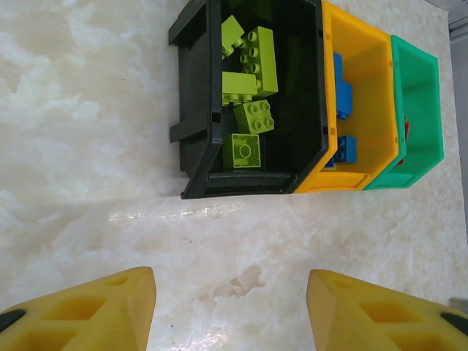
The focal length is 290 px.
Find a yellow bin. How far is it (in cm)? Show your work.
Location: (364, 47)
Edge pixels: (344, 189), (368, 24)
Size in pixels = sqrt((368 - 344)^2 + (189 - 24)^2) = 167 px
Actual size: about 18.2 cm
Distance = focal length * actual size / size in pixels = 290 * 18.2 / 167 = 31.6 cm
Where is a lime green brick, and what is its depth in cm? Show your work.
Location: (241, 148)
Edge pixels: (223, 151), (259, 151)
Size in pixels = 259 - 223 = 36 px
Actual size: about 3.6 cm
Distance = focal length * actual size / size in pixels = 290 * 3.6 / 36 = 29.0 cm
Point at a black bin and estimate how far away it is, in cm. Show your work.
Location: (291, 149)
Edge pixels: (180, 100), (324, 93)
Size in pixels = sqrt((324 - 180)^2 + (100 - 93)^2) = 144 px
Actual size: about 12.9 cm
Distance = focal length * actual size / size in pixels = 290 * 12.9 / 144 = 26.0 cm
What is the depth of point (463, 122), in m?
0.66
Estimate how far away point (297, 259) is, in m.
0.34
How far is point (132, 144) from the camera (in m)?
0.24
